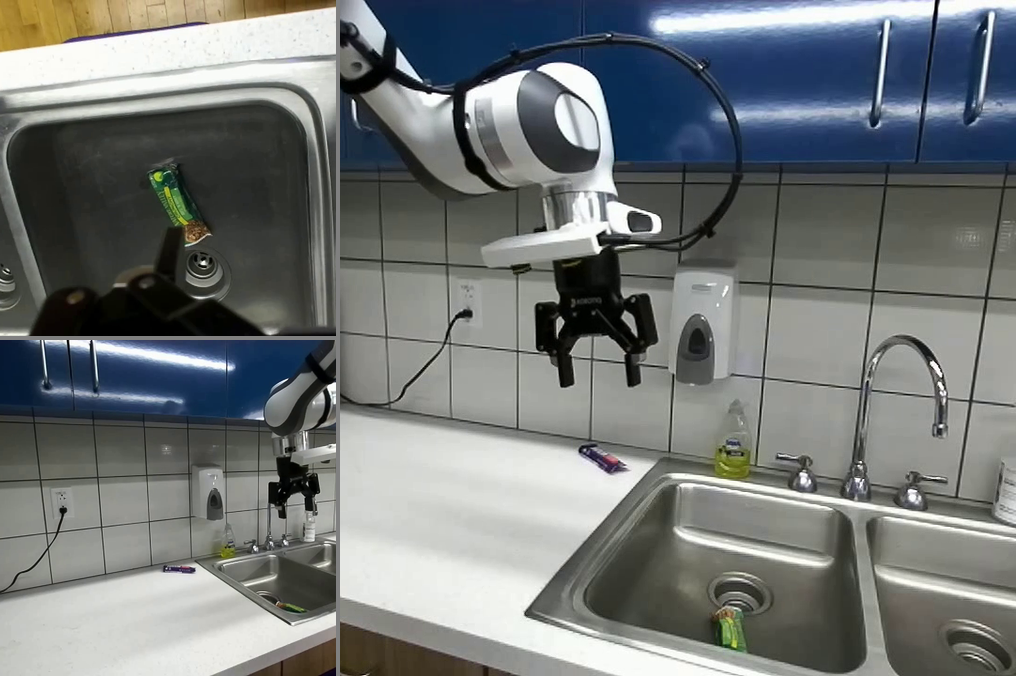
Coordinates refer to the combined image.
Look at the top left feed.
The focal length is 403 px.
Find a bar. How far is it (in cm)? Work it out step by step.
Pixel: (176, 198)
Endpoints: (159, 164), (197, 243)
Apparent size = √((197 - 159)² + (243 - 164)²) = 88 px
Physical size ≈ 13.3 cm
Depth = focal length · physical size / apparent size = 403 · 13.3 / 88 = 60.9 cm
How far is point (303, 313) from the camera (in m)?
0.625
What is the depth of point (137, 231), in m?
0.643
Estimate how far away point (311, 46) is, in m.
0.395
